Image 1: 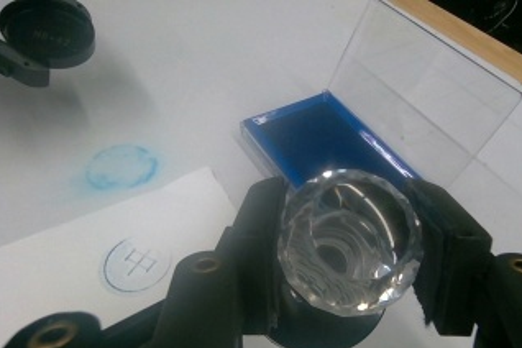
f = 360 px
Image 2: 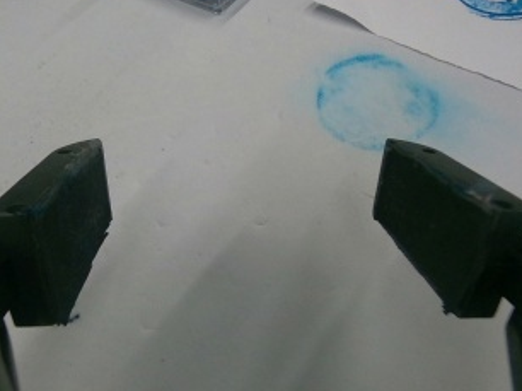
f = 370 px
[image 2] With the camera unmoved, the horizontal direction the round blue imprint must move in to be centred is left.
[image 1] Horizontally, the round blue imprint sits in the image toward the left.
